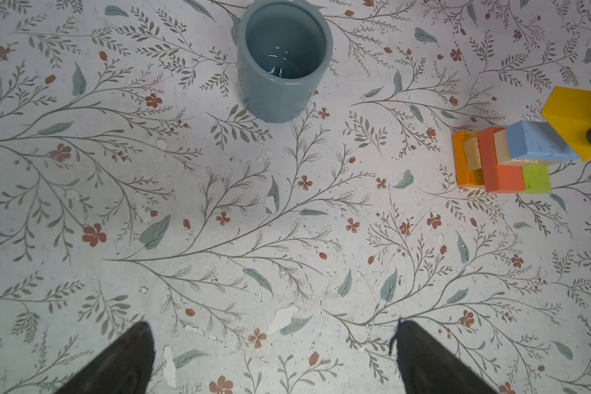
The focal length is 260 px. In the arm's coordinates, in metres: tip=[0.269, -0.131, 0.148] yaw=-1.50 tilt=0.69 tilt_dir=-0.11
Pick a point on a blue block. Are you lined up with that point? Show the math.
Blue block: pixel (535, 142)
Spot straight below the gripper: (251, 284)
Offset right in the image ≈ 0.240 m
Offset up in the image ≈ 0.112 m
Image right, in the arm's axes = (cos(yaw), sin(yaw)) = (cos(-1.50), sin(-1.50)) = (0.071, -0.997)
Image up, in the arm's axes = (-sin(yaw), cos(yaw)) = (0.997, 0.071)
Move = offset right · image right + offset up · image up = 0.240 · (0.071, -0.997) + 0.112 · (0.997, 0.071) = (0.129, -0.231) m
Target = tip + move = (0.269, -0.131) + (0.129, -0.231) = (0.398, -0.362) m
Length of the move = √(0.129² + (-0.231)²) = 0.265 m
Lined up (within 0.02 m)? 0.265 ≥ 0.02, so no
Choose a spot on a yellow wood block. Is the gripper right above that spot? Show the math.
Yellow wood block: pixel (472, 144)
Spot straight below the gripper: (251, 284)
Offset right in the image ≈ 0.228 m
Offset up in the image ≈ 0.128 m
Image right, in the arm's axes = (cos(yaw), sin(yaw)) = (cos(-1.50), sin(-1.50)) = (0.071, -0.997)
Image up, in the arm's axes = (-sin(yaw), cos(yaw)) = (0.997, 0.071)
Move = offset right · image right + offset up · image up = 0.228 · (0.071, -0.997) + 0.128 · (0.997, 0.071) = (0.144, -0.218) m
Target = tip + move = (0.269, -0.131) + (0.144, -0.218) = (0.413, -0.349) m
Length of the move = √(0.144² + (-0.218)²) = 0.261 m
Lined up (within 0.02 m)? 0.261 ≥ 0.02, so no
